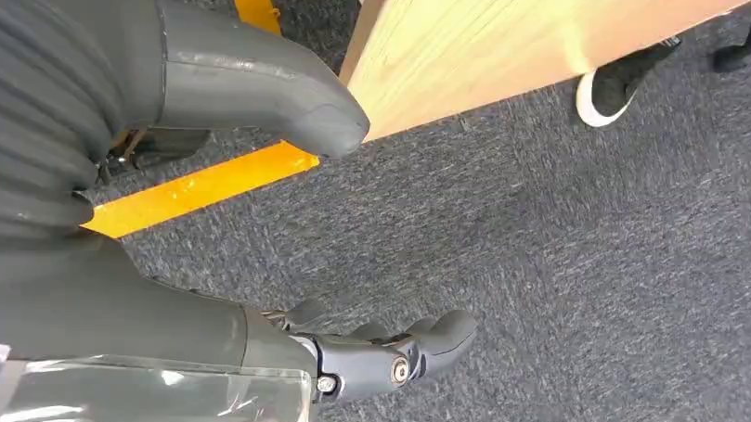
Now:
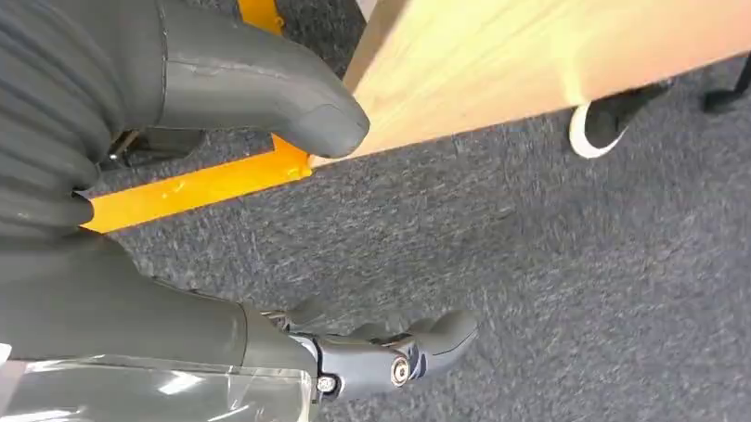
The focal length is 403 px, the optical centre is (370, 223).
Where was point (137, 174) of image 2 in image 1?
[146, 176]
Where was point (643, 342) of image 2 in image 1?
[667, 311]
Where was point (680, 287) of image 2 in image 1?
[701, 251]
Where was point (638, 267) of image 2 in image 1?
[656, 235]
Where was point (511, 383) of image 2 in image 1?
[535, 360]
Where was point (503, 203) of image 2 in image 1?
[514, 179]
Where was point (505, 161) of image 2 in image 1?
[513, 137]
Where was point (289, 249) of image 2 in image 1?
[302, 241]
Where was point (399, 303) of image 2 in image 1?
[417, 287]
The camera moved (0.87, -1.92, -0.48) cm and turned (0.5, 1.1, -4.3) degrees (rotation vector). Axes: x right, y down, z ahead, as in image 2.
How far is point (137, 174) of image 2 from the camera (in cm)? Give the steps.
Same point in image 1: (146, 176)
Lens distortion: small
Without the rotation = (146, 176) rotated by (-0.5, -1.1, 4.3) degrees = (140, 162)
Parallax in y = 162 - 174 = -12 px
Pixels from centre = 162 - 223 = -61 px
Depth = (focal length · move down - pixels from centre · move ahead) / parallax = (403 · (-1.92) - (-61) · (-0.48)) / (-12) = (-773.76 - 29.28) / (-12) = -803.04 / (-12) = 66.9 cm
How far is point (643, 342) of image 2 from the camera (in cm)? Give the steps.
Same point in image 1: (667, 311)
Lens distortion: small
Without the rotation = (667, 311) rotated by (-0.5, -1.1, 4.3) degrees = (648, 335)
Parallax in y = 335 - 342 = -7 px, too small to triangulate
Estimated depth ≈ 88.3 cm
